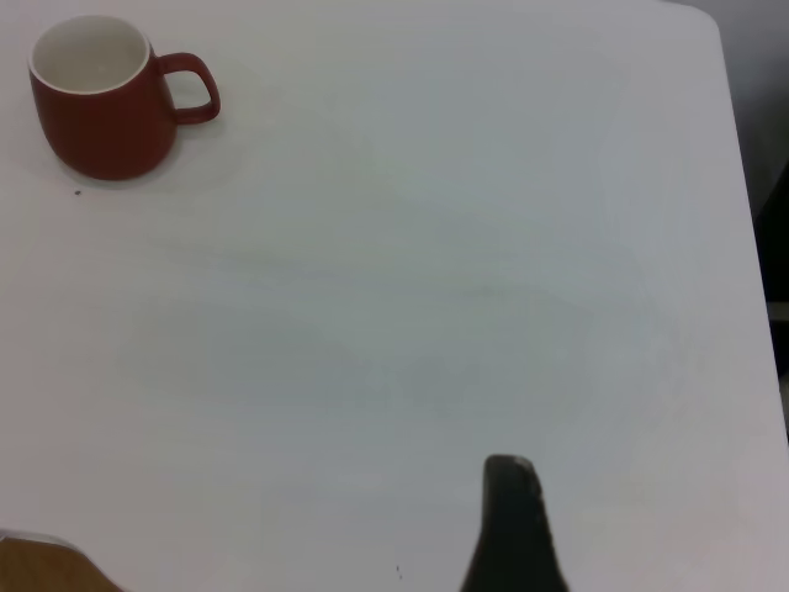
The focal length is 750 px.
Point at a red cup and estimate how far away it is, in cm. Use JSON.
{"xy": [105, 105], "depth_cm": 49.9}
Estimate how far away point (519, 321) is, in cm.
53.3
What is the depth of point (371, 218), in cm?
57.0
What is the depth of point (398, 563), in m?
0.445
